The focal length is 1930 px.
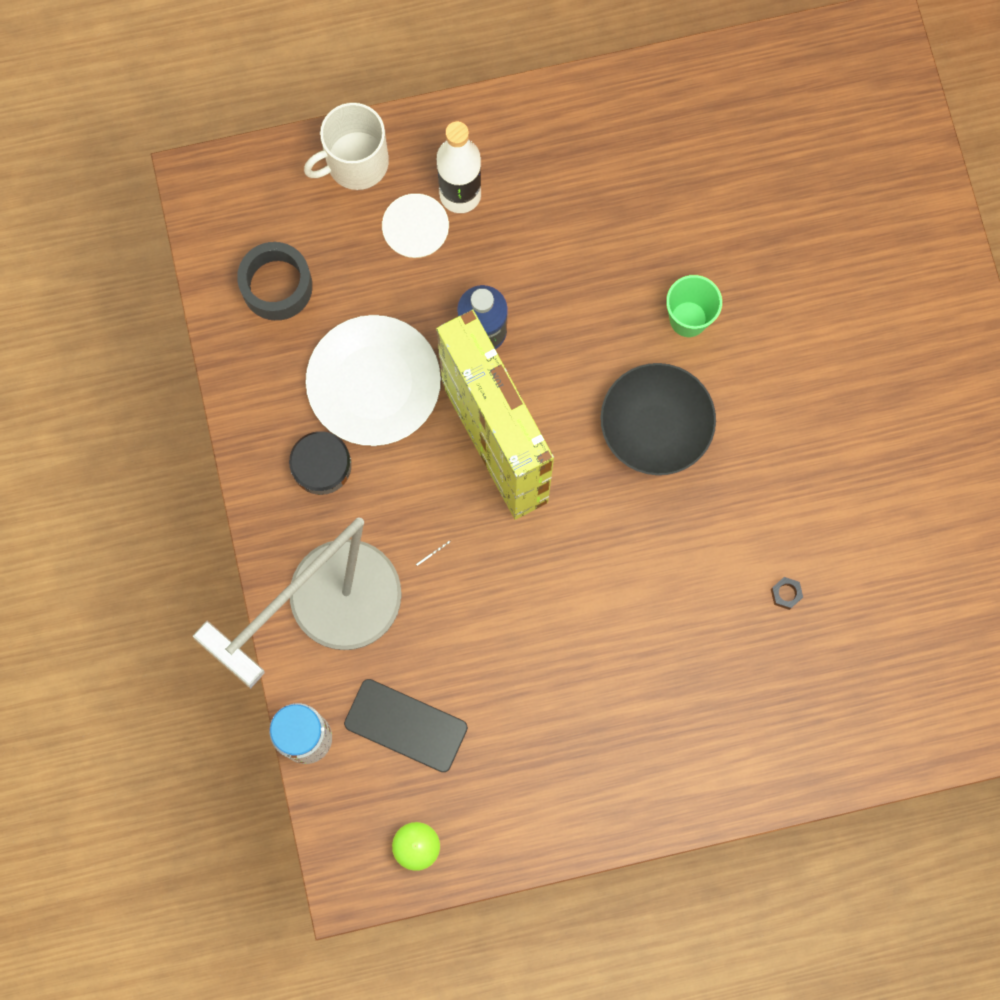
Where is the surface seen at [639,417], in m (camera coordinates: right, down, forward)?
(0.197, -0.116, 2.720)

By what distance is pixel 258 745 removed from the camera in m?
3.41

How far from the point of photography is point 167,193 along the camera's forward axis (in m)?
2.79

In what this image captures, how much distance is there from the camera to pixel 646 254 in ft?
9.09

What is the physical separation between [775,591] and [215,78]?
1641mm

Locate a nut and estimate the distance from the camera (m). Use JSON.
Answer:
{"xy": [791, 584], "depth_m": 2.659}

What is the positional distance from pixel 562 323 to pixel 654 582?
394mm

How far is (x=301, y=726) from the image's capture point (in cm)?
249.0

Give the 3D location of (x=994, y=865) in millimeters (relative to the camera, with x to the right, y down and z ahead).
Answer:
(863, 638, 3368)

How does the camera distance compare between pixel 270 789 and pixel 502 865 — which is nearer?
pixel 502 865

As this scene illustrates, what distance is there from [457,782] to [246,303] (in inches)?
29.09

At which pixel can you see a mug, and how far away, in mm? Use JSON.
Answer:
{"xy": [352, 147], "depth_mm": 2798}

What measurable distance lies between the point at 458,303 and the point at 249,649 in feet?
3.38

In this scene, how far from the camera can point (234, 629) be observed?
135.77 inches

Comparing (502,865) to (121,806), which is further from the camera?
(121,806)

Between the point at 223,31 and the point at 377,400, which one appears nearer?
the point at 377,400

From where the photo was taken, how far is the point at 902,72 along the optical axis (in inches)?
111.26

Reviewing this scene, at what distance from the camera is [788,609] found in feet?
8.76

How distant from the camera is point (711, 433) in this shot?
8.750ft
